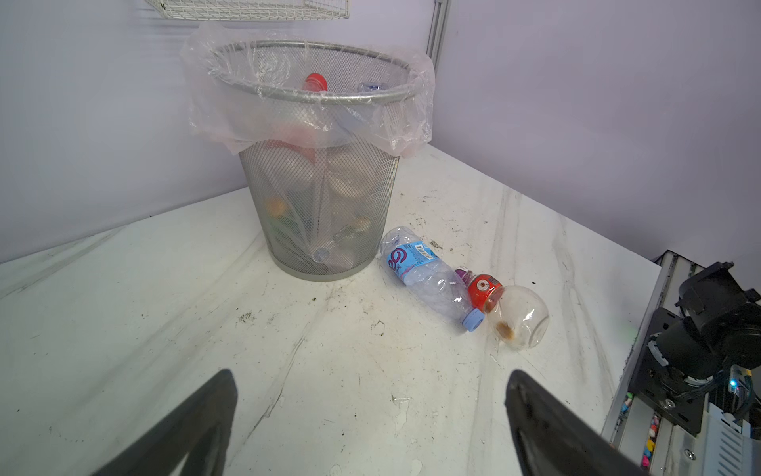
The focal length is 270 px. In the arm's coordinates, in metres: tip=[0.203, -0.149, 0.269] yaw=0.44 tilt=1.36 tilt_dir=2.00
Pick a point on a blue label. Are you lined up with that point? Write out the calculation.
Blue label: pixel (410, 255)
Spot straight below the gripper: below the picture
Offset right in the picture ~ 0.082 m
Offset up in the picture ~ 0.274 m
Picture right, in the arm's axes = (cos(yaw), sin(yaw)) = (cos(0.44), sin(0.44)) = (0.905, 0.426)
Picture up, in the arm's axes = (-sin(yaw), cos(yaw)) = (-0.426, 0.905)
Move = offset right * picture right + offset up * picture up = 0.082 * (0.905, 0.426) + 0.274 * (-0.426, 0.905) = (-0.043, 0.283) m
Target = tip + move = (0.203, -0.149) + (-0.043, 0.283) = (0.160, 0.134) m
Distance to move = sqrt((-0.043)**2 + 0.283**2) = 0.286 m
Lined up (within 0.02 m)? 0.286 >= 0.02, so no
